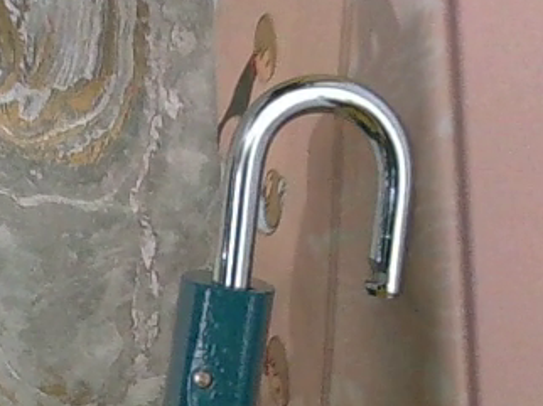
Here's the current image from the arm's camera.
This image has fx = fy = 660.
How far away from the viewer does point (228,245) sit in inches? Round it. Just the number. 3
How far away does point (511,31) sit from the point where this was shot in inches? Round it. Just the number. 3
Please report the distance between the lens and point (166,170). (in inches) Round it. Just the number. 6
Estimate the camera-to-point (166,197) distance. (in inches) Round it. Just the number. 6
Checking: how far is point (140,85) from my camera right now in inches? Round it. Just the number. 6
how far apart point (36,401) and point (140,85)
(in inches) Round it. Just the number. 3
